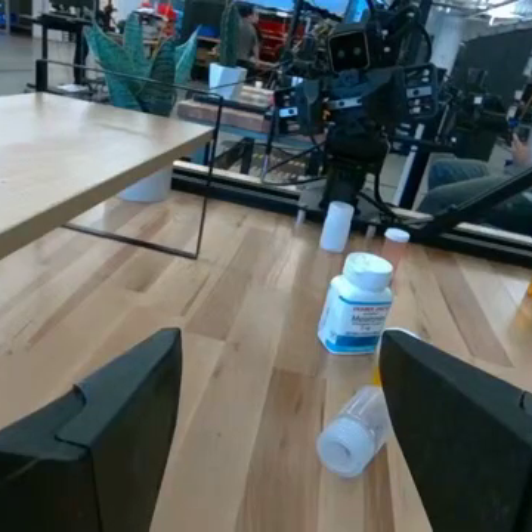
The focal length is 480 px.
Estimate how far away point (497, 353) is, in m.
0.466
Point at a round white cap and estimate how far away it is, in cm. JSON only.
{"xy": [343, 442], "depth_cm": 29.0}
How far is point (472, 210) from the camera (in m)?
0.707
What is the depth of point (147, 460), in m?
0.078
